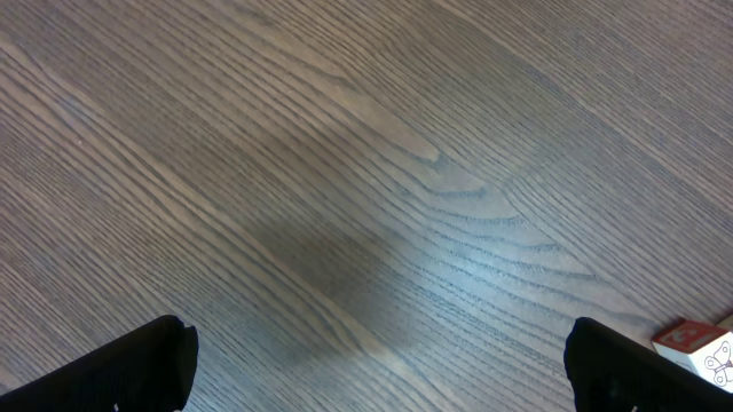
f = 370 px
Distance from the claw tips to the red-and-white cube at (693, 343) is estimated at 241mm.
